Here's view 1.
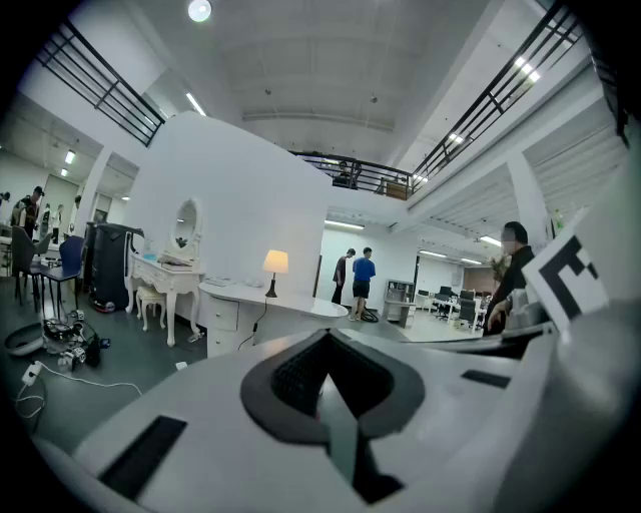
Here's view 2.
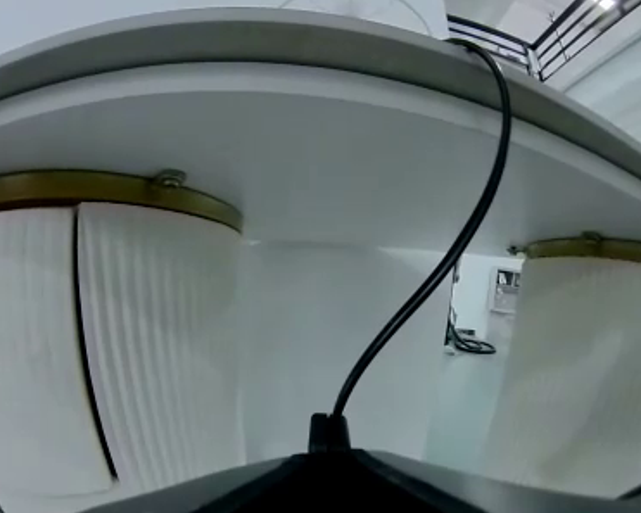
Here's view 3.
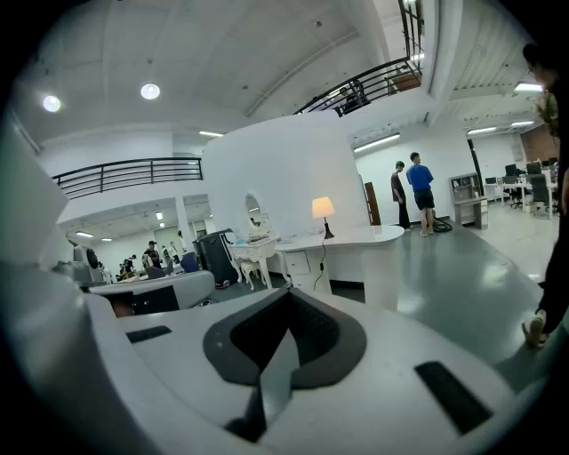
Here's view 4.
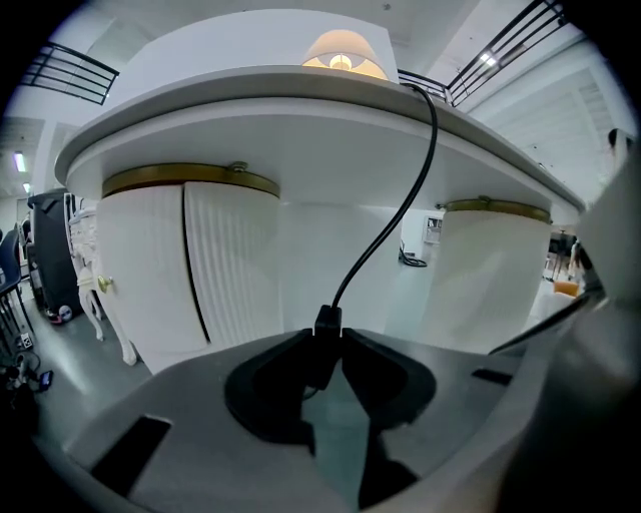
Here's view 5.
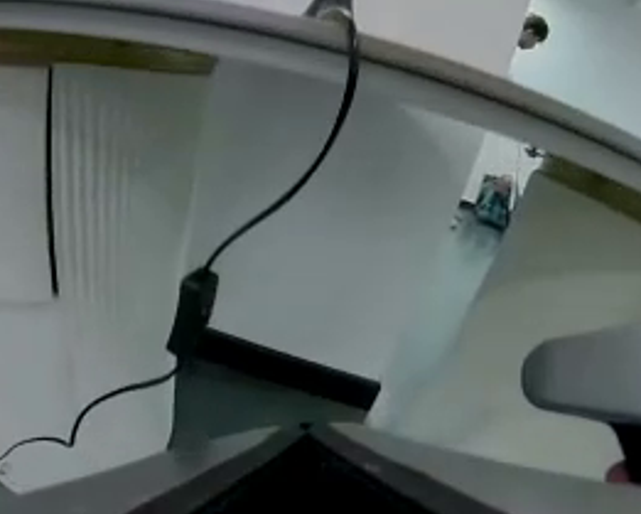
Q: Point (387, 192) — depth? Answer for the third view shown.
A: ~3.08 m.
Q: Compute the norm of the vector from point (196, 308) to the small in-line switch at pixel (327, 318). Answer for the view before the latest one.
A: ~0.19 m.
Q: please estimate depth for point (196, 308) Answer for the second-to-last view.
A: ~0.16 m.
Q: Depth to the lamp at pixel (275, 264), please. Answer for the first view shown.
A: ~1.10 m.
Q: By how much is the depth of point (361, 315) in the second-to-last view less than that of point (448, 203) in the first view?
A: 1.34 m.
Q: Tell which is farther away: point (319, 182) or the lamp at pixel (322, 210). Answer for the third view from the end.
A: Point (319, 182).
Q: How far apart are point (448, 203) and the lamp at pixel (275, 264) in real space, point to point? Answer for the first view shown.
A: ~2.78 m.
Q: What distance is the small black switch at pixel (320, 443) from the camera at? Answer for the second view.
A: ~0.08 m.
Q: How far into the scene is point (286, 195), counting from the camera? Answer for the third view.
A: ~1.82 m.
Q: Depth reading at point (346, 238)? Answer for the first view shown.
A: ~4.30 m.
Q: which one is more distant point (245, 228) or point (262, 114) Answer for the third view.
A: Point (262, 114).
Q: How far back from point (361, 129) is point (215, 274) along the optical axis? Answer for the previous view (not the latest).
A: ~0.08 m.
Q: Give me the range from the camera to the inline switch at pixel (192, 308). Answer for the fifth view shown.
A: ~0.21 m.
